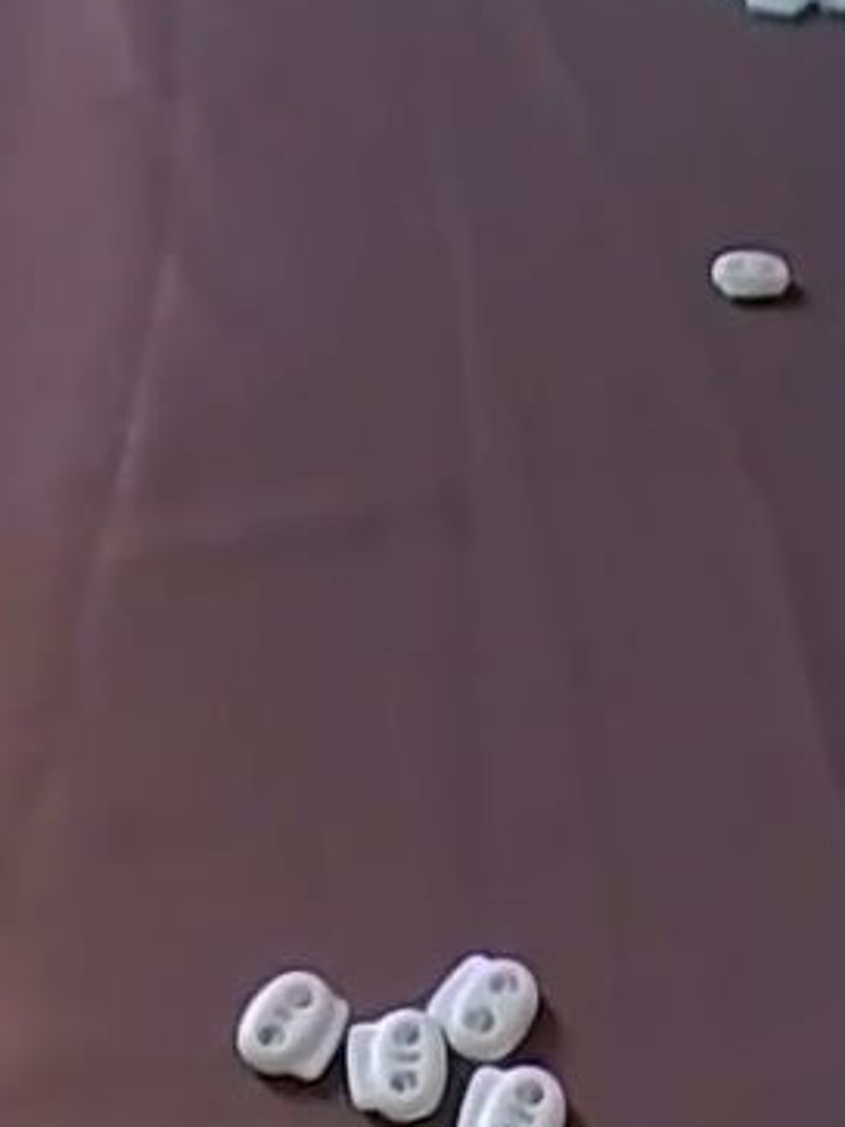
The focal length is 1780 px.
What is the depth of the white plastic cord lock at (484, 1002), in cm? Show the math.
Opposite edges: (427, 1008), (539, 1008)
Actual size ≈ 2.3 cm
Size in pixels = 539 − 427 = 112 px
Depth = focal length × actual size ÷ size in pixels = 1780 × 2.3 ÷ 112 = 36.6 cm
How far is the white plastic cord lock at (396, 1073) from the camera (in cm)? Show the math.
Opposite edges: (400, 1009), (400, 1125)
Actual size ≈ 2.3 cm
Size in pixels = 1125 − 1009 = 116 px
Depth = focal length × actual size ÷ size in pixels = 1780 × 2.3 ÷ 116 = 35.3 cm
